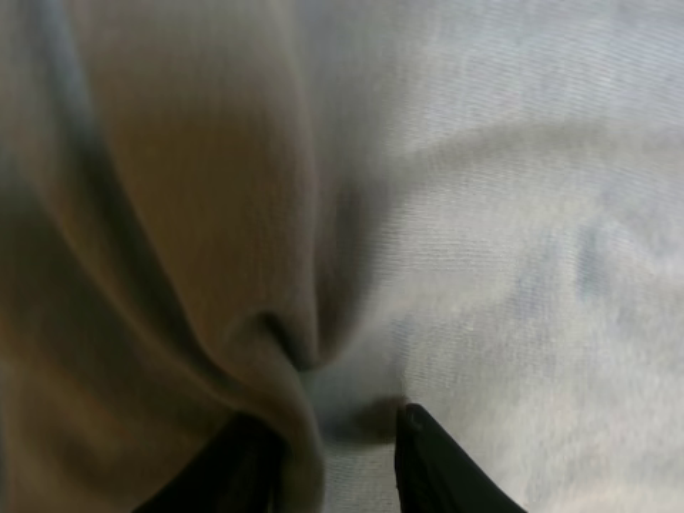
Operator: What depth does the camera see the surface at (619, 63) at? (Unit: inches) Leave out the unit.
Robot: 3.7
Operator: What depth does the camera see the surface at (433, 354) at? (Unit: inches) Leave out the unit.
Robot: 4.0
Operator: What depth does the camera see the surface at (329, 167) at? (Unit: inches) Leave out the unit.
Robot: 3.5
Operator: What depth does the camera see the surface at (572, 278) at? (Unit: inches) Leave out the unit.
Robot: 4.0
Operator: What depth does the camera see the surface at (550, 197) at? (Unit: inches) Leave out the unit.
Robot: 3.8
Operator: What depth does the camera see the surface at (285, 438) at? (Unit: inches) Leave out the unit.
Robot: 3.9
